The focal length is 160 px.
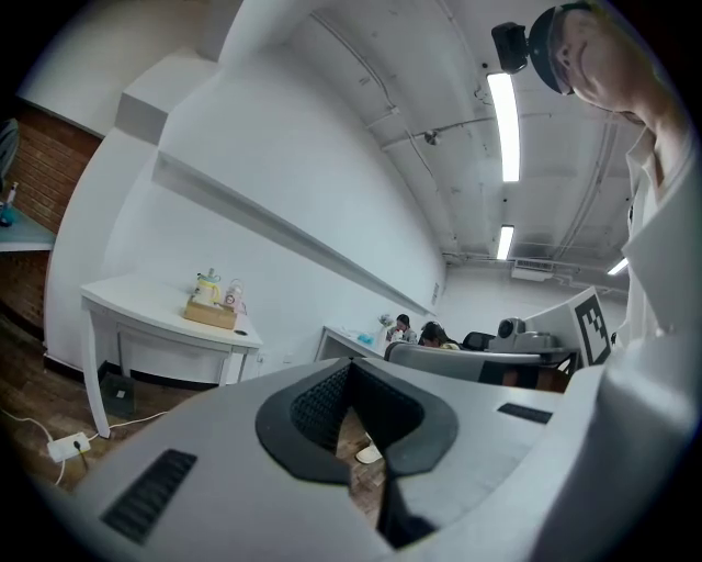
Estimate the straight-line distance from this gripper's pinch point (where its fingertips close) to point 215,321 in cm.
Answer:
77.3

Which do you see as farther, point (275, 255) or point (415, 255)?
point (415, 255)

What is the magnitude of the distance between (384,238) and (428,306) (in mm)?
2363

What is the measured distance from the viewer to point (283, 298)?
134.6cm

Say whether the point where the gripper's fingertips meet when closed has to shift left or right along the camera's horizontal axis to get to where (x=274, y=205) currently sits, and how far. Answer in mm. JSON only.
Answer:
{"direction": "left", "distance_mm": 534}

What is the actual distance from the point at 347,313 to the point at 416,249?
1.71 m

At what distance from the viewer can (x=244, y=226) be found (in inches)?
41.29

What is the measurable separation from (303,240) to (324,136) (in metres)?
0.99

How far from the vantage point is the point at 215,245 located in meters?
0.93

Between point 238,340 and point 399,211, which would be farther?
point 399,211

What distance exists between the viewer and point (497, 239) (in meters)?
2.88

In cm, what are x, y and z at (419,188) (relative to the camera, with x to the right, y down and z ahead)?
(110.6, -145.8, 234.4)

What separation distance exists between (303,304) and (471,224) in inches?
134.07

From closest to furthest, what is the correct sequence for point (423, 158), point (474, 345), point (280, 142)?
point (280, 142) → point (474, 345) → point (423, 158)

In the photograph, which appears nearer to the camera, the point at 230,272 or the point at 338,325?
the point at 230,272

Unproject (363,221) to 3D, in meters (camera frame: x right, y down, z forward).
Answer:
(0.142, -0.621, 1.707)

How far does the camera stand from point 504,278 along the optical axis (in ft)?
11.30

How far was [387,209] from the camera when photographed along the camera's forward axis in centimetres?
200.7

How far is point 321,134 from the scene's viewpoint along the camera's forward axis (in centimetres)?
119.7

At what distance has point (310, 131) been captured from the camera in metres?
1.12

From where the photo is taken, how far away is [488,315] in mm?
3428

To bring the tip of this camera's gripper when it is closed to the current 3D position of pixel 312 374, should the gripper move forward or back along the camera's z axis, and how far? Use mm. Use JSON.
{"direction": "back", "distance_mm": 29}

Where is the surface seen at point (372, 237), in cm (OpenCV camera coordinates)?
(25.2, -47.6, 184.6)

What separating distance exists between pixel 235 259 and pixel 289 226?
0.48 metres

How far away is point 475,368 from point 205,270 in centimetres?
133.2

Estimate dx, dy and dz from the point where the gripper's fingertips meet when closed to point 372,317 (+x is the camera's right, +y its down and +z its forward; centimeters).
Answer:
(30.4, 48.9, 218.4)

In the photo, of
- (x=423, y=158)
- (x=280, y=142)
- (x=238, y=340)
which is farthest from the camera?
(x=423, y=158)
